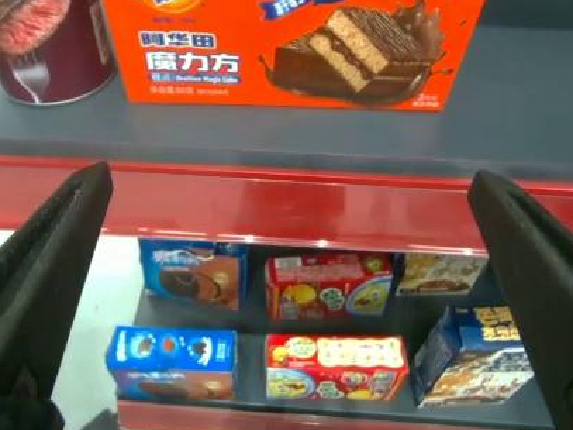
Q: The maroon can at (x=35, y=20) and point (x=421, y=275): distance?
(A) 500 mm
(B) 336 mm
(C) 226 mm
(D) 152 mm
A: A
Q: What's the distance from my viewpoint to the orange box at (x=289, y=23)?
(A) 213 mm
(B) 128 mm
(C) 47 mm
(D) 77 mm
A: A
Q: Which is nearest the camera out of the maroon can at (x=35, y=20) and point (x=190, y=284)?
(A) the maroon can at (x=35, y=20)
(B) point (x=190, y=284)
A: A
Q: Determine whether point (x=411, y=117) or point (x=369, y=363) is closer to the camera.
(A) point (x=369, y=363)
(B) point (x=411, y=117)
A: B
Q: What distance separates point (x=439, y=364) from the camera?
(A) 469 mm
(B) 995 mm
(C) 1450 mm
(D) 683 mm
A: A
